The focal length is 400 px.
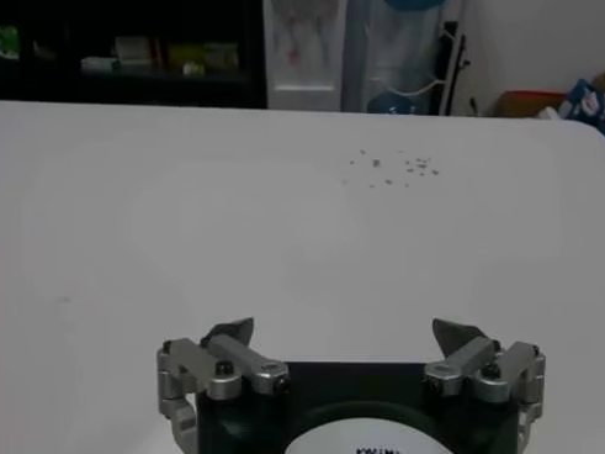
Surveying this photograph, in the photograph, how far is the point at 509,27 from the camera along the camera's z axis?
5.864ft

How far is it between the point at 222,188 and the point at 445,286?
249mm

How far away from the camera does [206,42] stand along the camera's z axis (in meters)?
1.774

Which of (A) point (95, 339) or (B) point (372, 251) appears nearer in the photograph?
(A) point (95, 339)

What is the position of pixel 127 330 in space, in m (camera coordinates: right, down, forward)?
(-0.124, 0.073, 0.293)

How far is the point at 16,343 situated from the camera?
0.286 metres

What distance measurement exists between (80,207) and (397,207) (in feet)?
1.037

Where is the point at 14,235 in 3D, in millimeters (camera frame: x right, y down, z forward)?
(-260, 7, 377)

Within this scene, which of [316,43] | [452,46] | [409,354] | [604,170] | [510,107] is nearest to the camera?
[409,354]

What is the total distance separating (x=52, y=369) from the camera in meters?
0.269

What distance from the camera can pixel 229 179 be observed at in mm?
452

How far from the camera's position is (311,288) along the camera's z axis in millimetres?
324

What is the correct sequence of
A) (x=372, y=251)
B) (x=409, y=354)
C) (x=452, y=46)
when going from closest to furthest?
(x=409, y=354) → (x=372, y=251) → (x=452, y=46)

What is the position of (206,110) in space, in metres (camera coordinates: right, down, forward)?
(-0.140, -0.170, 0.598)

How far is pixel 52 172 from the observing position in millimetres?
462

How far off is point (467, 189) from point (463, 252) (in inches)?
4.32

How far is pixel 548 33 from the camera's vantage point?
1.798 metres

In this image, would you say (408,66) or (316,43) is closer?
(316,43)

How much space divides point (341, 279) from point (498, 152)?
1.027 ft

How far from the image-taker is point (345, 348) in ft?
0.916

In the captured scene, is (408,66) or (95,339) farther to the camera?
(408,66)

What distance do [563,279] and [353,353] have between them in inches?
7.84

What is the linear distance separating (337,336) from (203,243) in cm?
15.1
